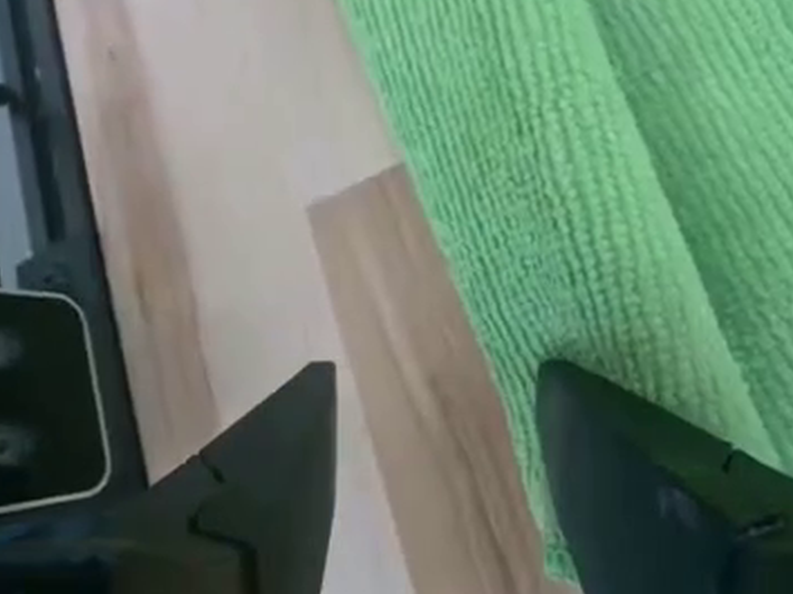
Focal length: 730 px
Operator: Determine if the green towel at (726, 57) is positioned left of the end effector.
Robot: No
Operator: How far forward along the tool axis does the green towel sit relative to the gripper's fingertips? No need to be exact. Write numbers in words.
Robot: Two centimetres
Operator: How far vertically does the green towel sit from the gripper's forward line, in the gripper's own frame? No need to be exact. Write numbers in words.
Robot: Five centimetres up
